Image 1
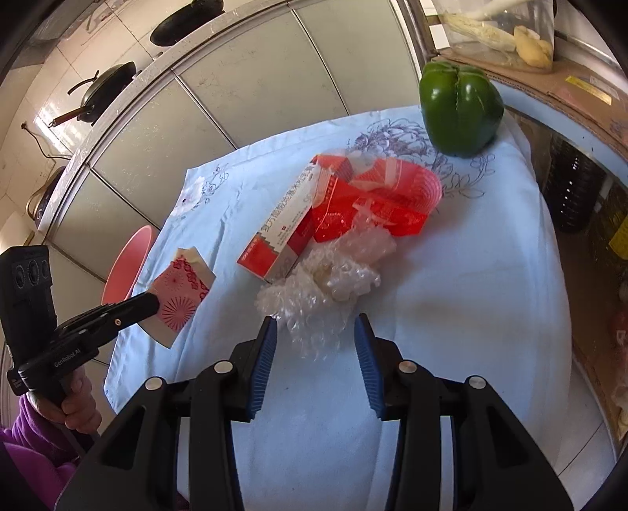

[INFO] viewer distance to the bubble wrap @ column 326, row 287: 13.7 cm
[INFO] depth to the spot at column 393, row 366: 8.0 cm
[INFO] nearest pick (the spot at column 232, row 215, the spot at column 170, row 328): the spot at column 170, row 328
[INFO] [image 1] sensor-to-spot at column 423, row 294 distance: 14.4 cm
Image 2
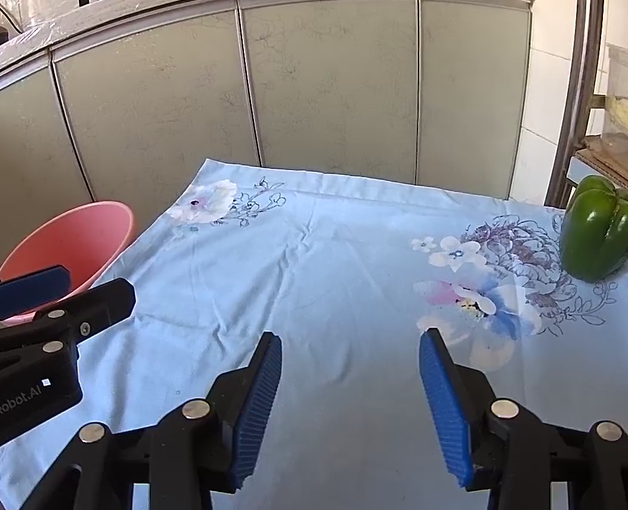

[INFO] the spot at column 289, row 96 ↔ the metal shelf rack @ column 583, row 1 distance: 58.7 cm
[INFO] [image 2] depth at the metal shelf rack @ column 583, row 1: 27.9 cm
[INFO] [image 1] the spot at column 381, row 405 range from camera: 6.6 cm
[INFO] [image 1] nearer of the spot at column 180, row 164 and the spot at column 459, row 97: the spot at column 459, row 97
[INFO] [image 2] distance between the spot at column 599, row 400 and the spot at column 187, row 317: 31.7 cm
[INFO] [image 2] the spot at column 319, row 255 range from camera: 32.9 cm
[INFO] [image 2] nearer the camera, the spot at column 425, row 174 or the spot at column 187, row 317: the spot at column 187, row 317
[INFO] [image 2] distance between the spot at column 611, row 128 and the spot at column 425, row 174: 58.5 cm
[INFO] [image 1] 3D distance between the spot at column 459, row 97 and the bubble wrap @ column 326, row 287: 17.2 cm
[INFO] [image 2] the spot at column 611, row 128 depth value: 37.0 cm
